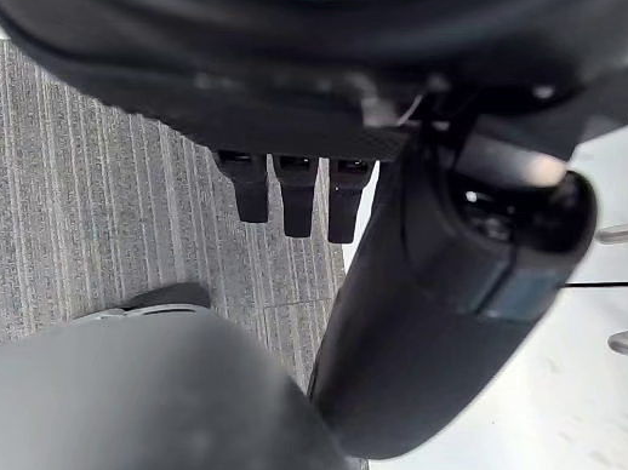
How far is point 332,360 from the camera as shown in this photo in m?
0.07

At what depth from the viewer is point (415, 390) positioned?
0.06m

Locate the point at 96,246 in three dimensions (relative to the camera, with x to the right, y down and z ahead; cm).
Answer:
(-30.4, 1.6, 53.9)

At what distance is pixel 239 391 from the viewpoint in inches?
3.45

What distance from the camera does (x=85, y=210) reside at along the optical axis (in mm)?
540

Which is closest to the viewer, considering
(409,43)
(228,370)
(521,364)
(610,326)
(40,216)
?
(409,43)

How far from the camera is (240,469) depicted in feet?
0.22

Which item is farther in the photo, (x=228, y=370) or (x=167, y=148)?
(x=167, y=148)

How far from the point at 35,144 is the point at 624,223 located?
656 millimetres

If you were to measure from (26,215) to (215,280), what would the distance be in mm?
259

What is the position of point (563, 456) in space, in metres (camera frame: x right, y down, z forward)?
(0.182, 0.161, 0.253)

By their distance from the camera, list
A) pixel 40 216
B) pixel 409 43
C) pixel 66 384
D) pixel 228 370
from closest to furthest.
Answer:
1. pixel 409 43
2. pixel 66 384
3. pixel 228 370
4. pixel 40 216

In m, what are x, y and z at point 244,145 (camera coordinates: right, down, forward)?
(-0.015, -0.019, 0.082)

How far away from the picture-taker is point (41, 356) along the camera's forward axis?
8.8 cm

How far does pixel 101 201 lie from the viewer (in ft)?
1.78

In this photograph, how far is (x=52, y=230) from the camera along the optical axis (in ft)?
1.74

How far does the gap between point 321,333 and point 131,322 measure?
0.53 m

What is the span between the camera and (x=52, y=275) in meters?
0.53

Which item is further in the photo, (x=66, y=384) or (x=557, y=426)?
(x=557, y=426)

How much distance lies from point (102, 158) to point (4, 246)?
17.0 centimetres

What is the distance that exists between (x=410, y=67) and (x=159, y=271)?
0.56 m

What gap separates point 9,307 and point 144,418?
0.58 metres
